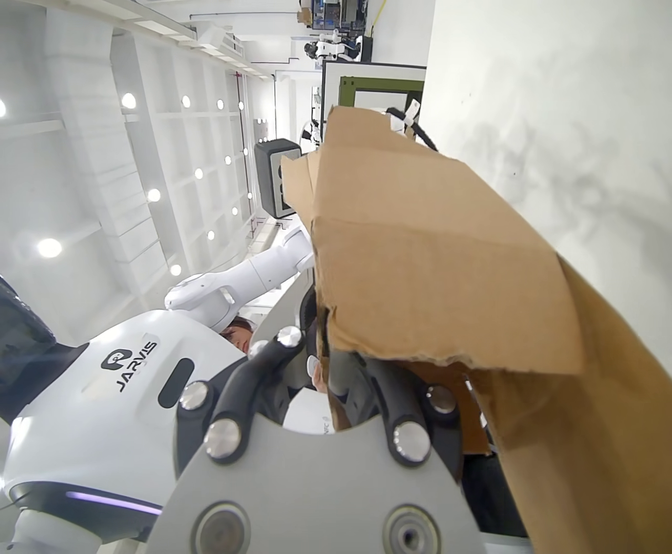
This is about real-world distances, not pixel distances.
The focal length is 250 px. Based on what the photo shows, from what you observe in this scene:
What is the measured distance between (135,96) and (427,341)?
6327 millimetres

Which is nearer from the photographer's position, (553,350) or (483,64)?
(553,350)

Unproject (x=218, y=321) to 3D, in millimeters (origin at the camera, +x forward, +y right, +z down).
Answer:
(549, -241, 119)

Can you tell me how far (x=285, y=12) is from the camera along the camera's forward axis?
14.415 feet

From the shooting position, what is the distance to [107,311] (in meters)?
4.017

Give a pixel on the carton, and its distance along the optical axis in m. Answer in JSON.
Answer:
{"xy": [420, 263], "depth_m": 0.082}

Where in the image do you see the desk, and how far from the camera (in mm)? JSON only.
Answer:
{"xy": [550, 104], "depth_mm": 209}

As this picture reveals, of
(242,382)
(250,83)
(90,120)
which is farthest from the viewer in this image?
(250,83)

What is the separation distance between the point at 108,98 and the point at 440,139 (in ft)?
18.775

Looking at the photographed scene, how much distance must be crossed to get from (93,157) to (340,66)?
14.442ft

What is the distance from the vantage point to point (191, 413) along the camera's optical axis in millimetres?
67

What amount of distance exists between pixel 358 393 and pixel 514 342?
0.171 ft

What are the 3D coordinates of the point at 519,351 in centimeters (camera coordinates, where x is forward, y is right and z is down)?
(7.2, 5.9, 2.6)

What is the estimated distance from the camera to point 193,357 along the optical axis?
35.7 centimetres

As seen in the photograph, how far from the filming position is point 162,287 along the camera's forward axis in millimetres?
4954

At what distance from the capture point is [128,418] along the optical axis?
0.263 metres

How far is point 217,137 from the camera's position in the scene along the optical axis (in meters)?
6.383

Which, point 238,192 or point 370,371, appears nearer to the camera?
point 370,371

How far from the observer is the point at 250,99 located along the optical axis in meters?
6.882
